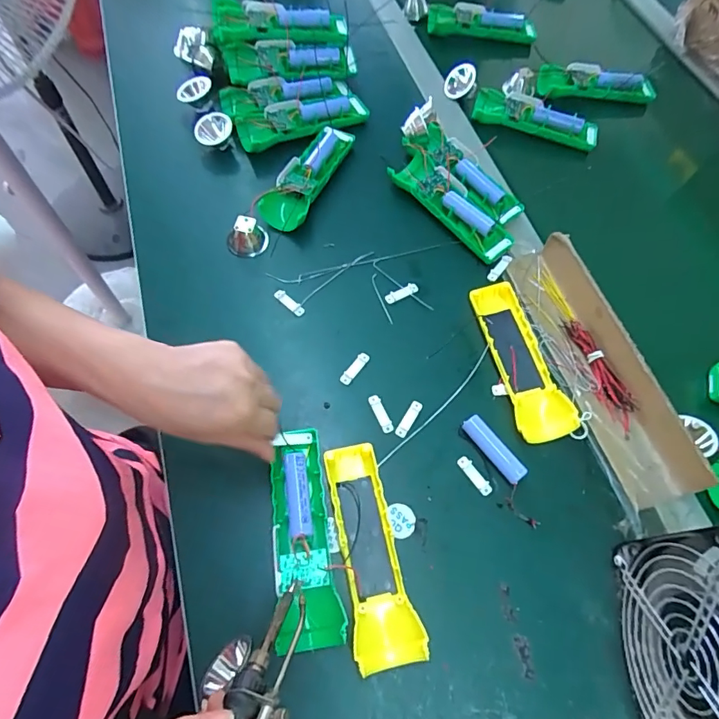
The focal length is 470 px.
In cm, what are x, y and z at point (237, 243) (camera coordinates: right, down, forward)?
(-13.5, -12.9, 51.9)

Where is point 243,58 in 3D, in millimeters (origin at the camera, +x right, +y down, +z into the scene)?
(-153, -398, 618)

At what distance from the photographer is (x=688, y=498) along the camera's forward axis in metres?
0.417

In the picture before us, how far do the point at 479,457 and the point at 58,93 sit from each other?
59.00 inches

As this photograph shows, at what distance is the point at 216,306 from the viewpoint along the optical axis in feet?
1.652

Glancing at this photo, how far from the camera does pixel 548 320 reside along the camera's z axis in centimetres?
48.8

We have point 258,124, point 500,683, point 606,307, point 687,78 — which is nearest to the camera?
point 500,683

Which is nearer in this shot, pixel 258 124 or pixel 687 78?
pixel 258 124

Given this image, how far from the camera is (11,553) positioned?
21.9 centimetres

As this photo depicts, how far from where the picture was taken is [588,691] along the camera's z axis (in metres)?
0.348

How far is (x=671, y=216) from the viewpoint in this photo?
782 mm

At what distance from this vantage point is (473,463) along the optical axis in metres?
0.417

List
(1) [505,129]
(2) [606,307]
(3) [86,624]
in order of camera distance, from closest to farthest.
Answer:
(3) [86,624] < (2) [606,307] < (1) [505,129]

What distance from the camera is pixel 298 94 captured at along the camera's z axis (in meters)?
0.611

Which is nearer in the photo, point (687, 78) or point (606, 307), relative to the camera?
point (606, 307)

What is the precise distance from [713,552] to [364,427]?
26.3 centimetres

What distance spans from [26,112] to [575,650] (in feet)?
5.697

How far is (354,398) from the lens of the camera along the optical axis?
44.5 centimetres

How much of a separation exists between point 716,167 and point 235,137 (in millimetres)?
742

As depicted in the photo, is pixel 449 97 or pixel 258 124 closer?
pixel 258 124

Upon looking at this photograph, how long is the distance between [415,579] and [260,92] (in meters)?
0.599

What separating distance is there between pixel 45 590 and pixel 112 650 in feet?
0.207

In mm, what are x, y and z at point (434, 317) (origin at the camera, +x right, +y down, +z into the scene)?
(78, -44, 485)
